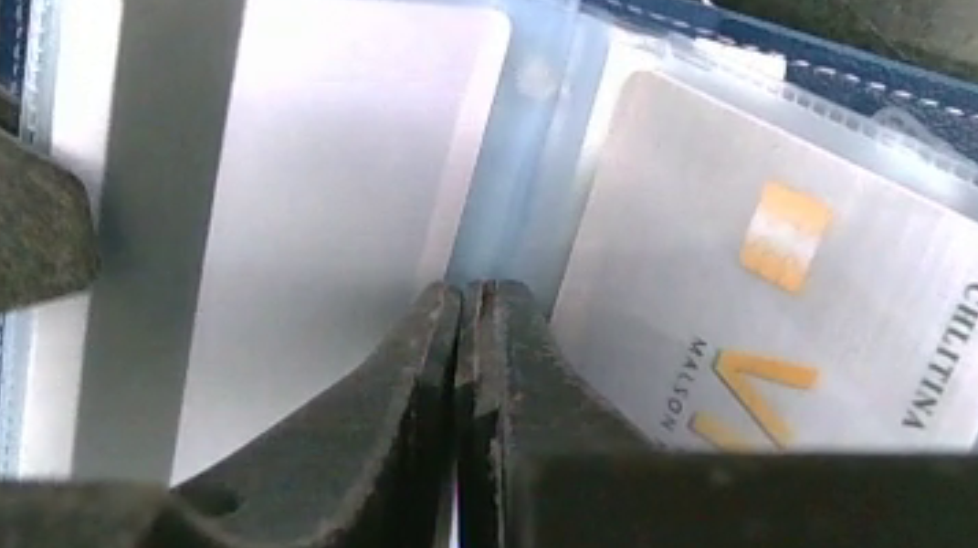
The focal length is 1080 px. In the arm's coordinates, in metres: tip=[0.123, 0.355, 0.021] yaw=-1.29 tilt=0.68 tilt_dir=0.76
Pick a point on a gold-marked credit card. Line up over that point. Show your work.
Gold-marked credit card: at (768, 294)
Spot straight below the gripper: (481, 284)
Offset right in the image ≈ 0.042 m
Offset up in the image ≈ 0.013 m
Image right, in the arm's axes = (cos(yaw), sin(yaw)) = (cos(-1.29), sin(-1.29)) = (0.277, -0.961)
Image up, in the arm's axes = (-sin(yaw), cos(yaw)) = (0.961, 0.277)
Move = offset right · image right + offset up · image up = 0.042 · (0.277, -0.961) + 0.013 · (0.961, 0.277) = (0.024, -0.037) m
Target = tip + move = (0.123, 0.355) + (0.024, -0.037) = (0.147, 0.318) m
Distance to move = √(0.024² + (-0.037)²) = 0.044 m
Lined up already (within 0.02 m)? 0.044 ≥ 0.02, so no
